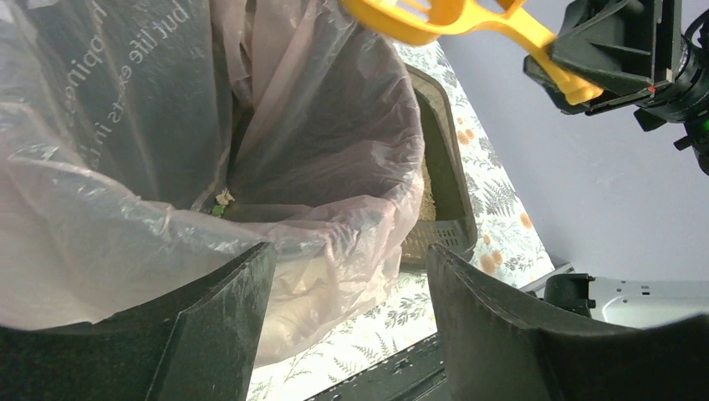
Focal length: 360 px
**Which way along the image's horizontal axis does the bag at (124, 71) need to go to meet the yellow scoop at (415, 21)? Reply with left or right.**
Right.

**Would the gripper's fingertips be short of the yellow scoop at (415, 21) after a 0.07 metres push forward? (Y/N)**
Y.

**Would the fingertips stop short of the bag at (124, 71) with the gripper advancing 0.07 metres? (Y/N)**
Y.

